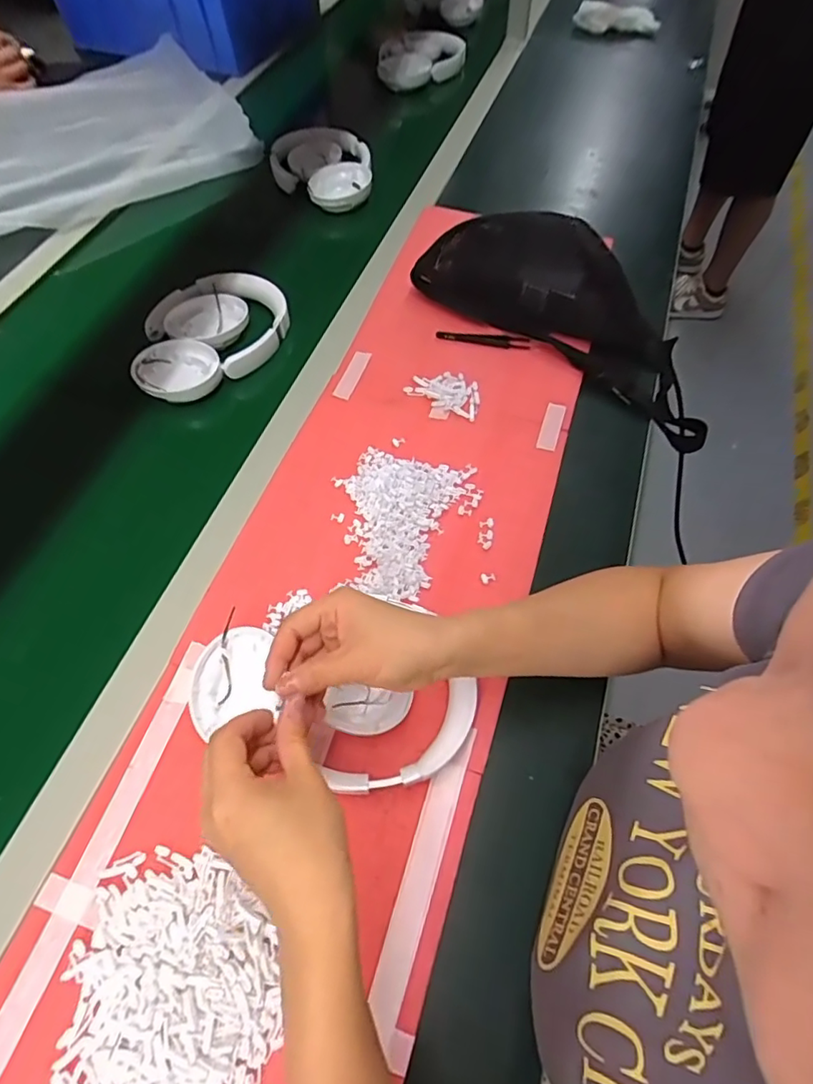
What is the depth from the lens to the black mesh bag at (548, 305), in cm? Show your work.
Edges: (418, 259), (706, 437)
Real size parallel to the image plane ≈ 40.8 cm
Apparent size = sqrt((706 - 418)^2 + (437 - 259)^2) = 339 px
Focal length ≈ 560 px
Depth = focal length * real size / apparent size = 560 * 40.8 / 339 = 67.4 cm
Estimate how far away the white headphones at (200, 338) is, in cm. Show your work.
Edges: (130, 377), (285, 298)
Real size parallel to the image plane ≈ 21.1 cm
Apparent size = sqrt((285 - 130)^2 + (377 - 298)^2) = 174 px
Depth = focal length * real size / apparent size = 560 * 21.1 / 174 = 67.9 cm
